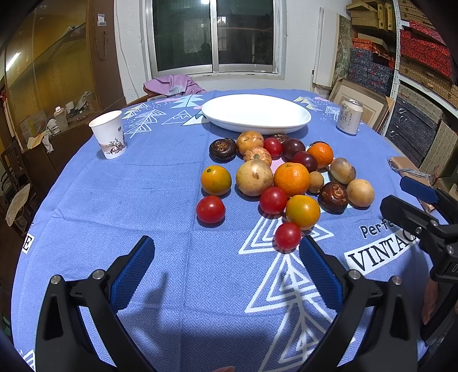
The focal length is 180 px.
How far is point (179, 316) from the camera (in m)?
0.12
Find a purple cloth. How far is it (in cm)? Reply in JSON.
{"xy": [169, 85], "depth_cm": 99.5}
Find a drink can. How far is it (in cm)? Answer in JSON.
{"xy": [350, 114], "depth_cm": 33.5}
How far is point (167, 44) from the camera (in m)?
1.07
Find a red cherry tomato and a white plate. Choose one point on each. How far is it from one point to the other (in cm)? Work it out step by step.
Red cherry tomato: at (210, 209), depth ≈ 17.9 cm
White plate: at (237, 112), depth ≈ 42.4 cm
Difference across the image ≈ 22.1 cm
Depth difference = 42.4 − 17.9 = 24.5 cm
Distance = √(difference across the image² + depth difference²) = √(22.1² + 24.5²) = 33.0 cm
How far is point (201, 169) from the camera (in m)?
0.26
